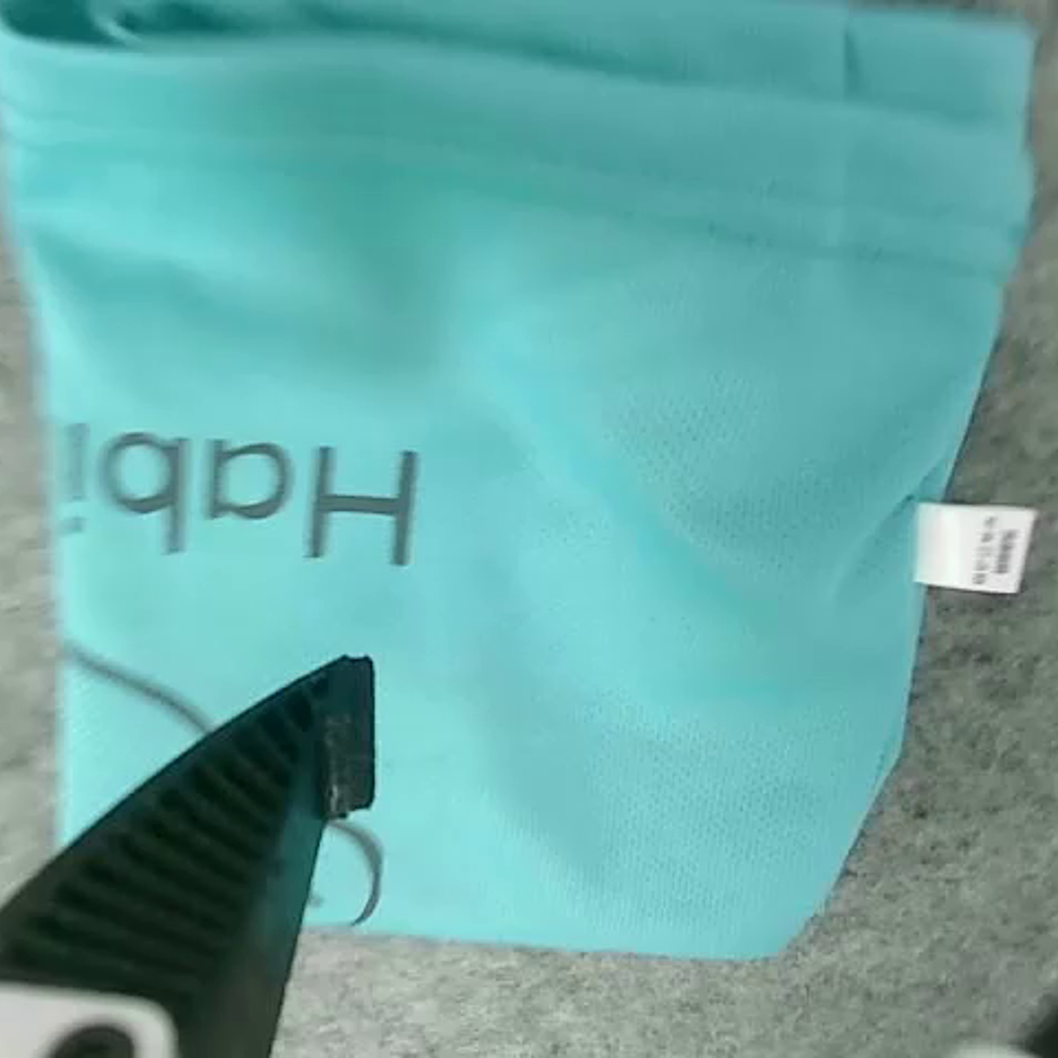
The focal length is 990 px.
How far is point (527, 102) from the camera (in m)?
0.153
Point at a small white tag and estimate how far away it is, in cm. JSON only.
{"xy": [970, 549], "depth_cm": 17.9}
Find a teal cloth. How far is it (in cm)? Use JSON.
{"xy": [516, 351], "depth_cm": 16.0}
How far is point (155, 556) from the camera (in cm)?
18.7
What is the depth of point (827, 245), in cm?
15.6
